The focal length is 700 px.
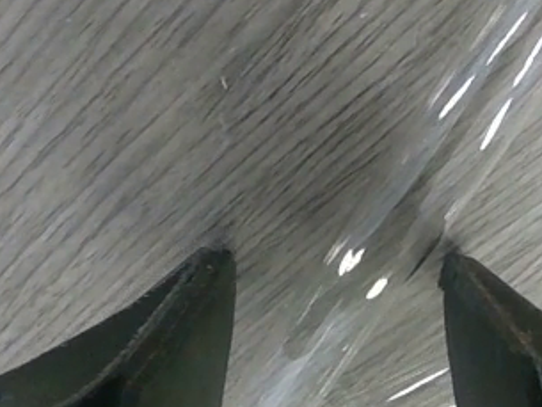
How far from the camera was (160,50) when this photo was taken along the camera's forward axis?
5.32 inches

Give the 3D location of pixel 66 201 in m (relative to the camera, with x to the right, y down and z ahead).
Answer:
(-0.043, -0.001, 0.153)

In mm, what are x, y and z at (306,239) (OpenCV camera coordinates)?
(8, 7, 150)

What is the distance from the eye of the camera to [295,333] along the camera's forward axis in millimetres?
162

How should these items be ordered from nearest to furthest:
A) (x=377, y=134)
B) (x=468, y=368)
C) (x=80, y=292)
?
(x=468, y=368) < (x=377, y=134) < (x=80, y=292)

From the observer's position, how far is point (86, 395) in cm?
7.4

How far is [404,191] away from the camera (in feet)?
0.465

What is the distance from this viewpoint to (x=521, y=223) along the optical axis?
0.465 ft

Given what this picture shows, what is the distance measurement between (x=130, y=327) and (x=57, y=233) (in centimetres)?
6.3

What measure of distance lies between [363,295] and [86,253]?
0.062m

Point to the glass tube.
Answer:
[493, 89]

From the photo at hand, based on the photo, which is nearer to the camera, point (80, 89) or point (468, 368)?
point (468, 368)

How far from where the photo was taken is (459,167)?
0.138m

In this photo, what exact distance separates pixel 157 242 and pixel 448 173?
64mm

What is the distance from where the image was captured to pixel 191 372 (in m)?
0.108

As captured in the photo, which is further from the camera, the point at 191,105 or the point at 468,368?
the point at 191,105

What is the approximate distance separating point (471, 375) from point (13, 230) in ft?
0.335

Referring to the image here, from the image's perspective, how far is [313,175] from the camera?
143 millimetres
